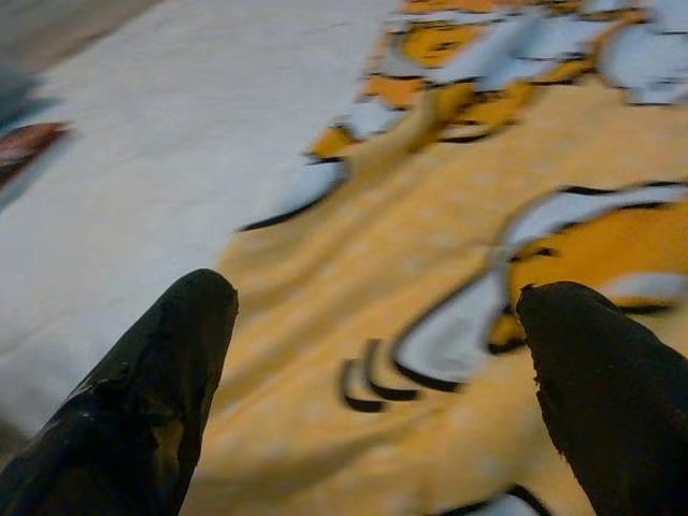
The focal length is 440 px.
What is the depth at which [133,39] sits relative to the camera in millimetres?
832

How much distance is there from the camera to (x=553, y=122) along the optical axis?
1.049 feet

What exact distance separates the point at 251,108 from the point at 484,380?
417mm

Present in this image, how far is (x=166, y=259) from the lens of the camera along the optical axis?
364mm

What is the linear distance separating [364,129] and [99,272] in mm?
262

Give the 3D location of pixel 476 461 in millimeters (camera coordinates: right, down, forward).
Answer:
(57, 88, 191)

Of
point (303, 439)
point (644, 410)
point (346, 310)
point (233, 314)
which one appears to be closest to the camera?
point (644, 410)

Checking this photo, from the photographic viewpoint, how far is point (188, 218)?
1.290ft

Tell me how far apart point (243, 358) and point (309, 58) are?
433mm

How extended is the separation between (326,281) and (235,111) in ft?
1.01

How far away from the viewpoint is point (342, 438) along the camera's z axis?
22.2 cm

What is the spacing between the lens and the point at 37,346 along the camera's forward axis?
0.35 metres

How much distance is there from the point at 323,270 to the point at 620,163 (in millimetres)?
201

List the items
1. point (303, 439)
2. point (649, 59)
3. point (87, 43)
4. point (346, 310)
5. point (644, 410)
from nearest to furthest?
point (644, 410)
point (303, 439)
point (346, 310)
point (649, 59)
point (87, 43)

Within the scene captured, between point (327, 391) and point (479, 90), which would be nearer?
point (327, 391)

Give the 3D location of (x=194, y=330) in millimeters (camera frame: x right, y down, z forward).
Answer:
(-28, 13, 81)

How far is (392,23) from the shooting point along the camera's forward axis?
549 millimetres

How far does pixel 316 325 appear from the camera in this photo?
0.910 feet

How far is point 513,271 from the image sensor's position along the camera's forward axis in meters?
0.25

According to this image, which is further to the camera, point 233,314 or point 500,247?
point 500,247

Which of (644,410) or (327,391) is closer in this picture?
(644,410)

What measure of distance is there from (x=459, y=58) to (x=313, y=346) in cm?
31.0

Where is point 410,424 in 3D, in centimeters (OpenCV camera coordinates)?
(3.2, 8.2, 21.6)
